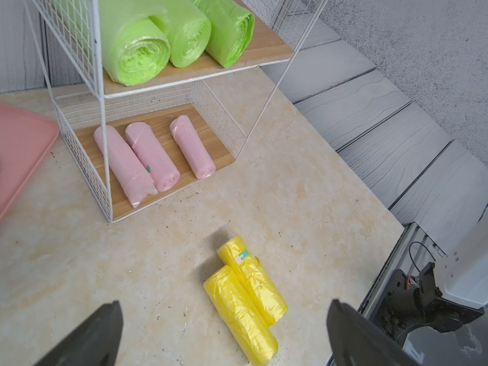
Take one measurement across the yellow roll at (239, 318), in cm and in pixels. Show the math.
True size: about 4.8 cm
Edge pixels: (228, 326), (256, 308)
Apparent size = sqrt((256 - 228)^2 + (326 - 308)^2) = 33 px
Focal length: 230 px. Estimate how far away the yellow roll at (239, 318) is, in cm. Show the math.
Distance = focal length * true size / apparent size = 230 * 4.8 / 33 = 33.5 cm
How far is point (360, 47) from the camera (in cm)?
63.0
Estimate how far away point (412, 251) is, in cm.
60.2
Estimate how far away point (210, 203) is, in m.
0.46
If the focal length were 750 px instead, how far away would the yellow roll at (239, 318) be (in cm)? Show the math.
Distance = focal length * true size / apparent size = 750 * 4.8 / 33 = 109.1 cm
